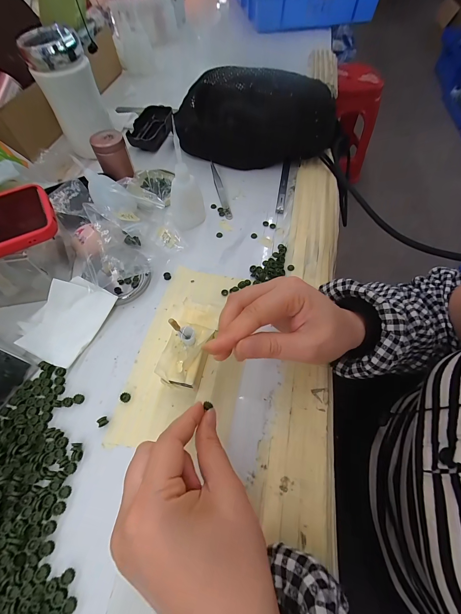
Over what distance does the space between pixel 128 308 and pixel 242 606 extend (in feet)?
0.835

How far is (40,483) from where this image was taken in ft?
0.686

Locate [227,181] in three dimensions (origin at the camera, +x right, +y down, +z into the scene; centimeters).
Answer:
(-0.5, -19.6, 39.9)

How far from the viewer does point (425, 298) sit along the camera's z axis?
0.297 meters

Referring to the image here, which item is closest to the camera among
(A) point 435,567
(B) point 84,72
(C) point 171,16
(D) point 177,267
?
(A) point 435,567

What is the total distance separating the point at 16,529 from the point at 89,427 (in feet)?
0.258

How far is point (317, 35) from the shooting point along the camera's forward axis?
777 millimetres

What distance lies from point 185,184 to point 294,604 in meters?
0.357

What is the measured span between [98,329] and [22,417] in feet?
0.325

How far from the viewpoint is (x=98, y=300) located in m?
0.283

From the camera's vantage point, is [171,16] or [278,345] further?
[171,16]

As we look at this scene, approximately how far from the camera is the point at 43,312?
0.278 metres

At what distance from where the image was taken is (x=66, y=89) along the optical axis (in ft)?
1.175

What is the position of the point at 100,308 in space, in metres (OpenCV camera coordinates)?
(-0.143, 0.001, 0.281)

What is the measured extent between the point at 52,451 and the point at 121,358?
0.094 m

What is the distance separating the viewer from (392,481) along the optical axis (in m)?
0.278

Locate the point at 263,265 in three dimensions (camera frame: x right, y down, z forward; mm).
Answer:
(41, -52, 321)

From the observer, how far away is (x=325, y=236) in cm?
34.0

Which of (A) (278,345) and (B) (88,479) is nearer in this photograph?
(A) (278,345)

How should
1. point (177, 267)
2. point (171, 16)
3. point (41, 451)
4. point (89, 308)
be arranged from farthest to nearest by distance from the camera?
point (171, 16)
point (177, 267)
point (89, 308)
point (41, 451)

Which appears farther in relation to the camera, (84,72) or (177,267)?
(84,72)

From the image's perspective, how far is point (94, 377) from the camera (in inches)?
10.08

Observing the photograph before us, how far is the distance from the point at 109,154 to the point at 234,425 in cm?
38.1
